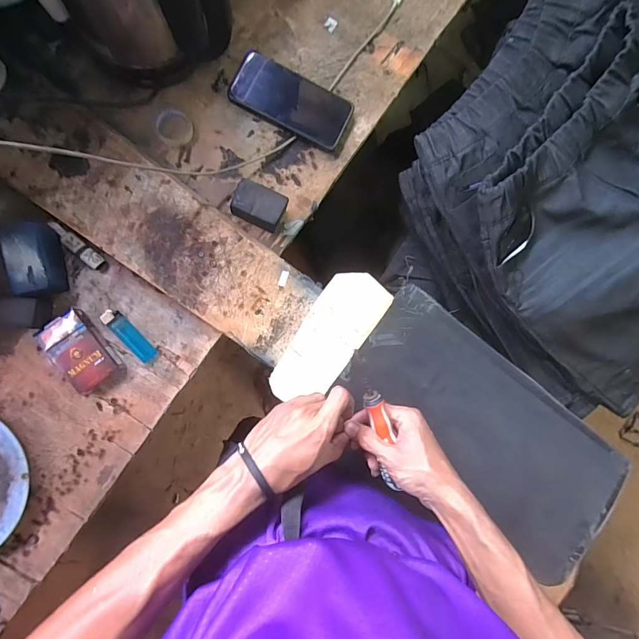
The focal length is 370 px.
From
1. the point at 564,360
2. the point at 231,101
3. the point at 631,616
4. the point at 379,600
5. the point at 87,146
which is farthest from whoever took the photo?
the point at 631,616

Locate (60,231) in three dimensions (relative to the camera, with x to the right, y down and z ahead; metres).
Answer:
(-0.322, -0.110, 0.458)

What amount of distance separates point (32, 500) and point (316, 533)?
0.365 meters

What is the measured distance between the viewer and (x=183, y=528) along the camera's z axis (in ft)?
1.077

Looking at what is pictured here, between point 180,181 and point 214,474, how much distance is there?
36.4 centimetres

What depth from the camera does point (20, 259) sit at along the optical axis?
0.420 m

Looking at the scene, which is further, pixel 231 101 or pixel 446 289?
pixel 446 289

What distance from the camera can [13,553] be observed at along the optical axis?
455 millimetres

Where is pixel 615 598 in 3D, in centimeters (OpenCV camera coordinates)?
(115.6, 108.8, 144.5)

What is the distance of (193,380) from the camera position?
49.01 inches

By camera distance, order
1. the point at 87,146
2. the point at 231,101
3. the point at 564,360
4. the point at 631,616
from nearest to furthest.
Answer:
1. the point at 87,146
2. the point at 231,101
3. the point at 564,360
4. the point at 631,616

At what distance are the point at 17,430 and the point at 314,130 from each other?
54.7cm

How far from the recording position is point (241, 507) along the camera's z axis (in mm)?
343

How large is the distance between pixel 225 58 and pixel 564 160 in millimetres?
479

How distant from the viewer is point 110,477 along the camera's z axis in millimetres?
472

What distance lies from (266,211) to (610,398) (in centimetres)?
67.2

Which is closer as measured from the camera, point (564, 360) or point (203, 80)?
point (203, 80)

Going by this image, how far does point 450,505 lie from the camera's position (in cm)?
36.4

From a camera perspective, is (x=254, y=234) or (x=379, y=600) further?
(x=254, y=234)

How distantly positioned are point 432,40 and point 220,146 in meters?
0.353

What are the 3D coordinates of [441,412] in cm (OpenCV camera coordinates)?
(16.3, 12.4, 49.2)

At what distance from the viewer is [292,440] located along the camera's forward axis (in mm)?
362

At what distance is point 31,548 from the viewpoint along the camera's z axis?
1.503ft
